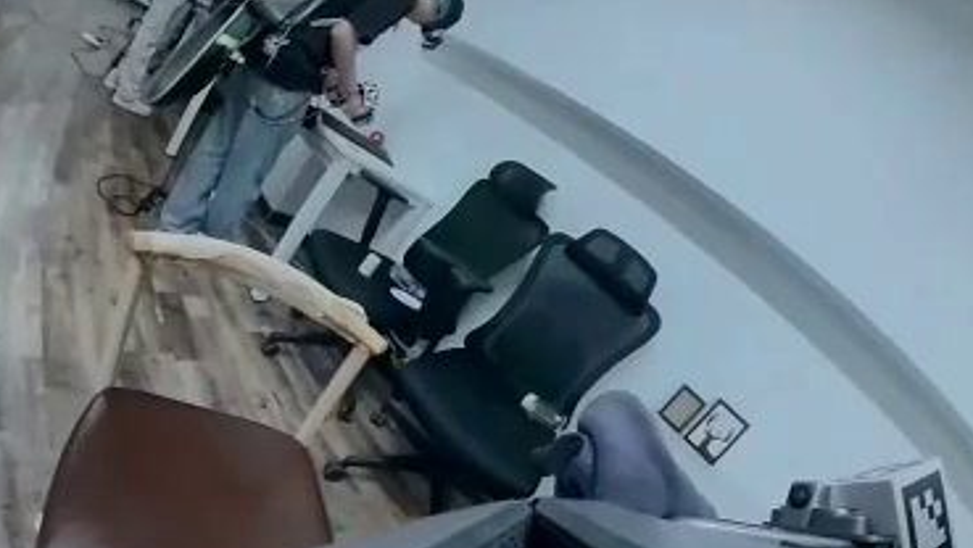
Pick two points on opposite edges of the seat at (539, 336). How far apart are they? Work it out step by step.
Physical size ≈ 106.7 cm
Edge pixels: (430, 478), (616, 236)
Size in pixels = sqrt((616 - 430)^2 + (478 - 236)^2) = 305 px
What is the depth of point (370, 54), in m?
2.151
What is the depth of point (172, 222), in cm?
123.1
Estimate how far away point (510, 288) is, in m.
1.532
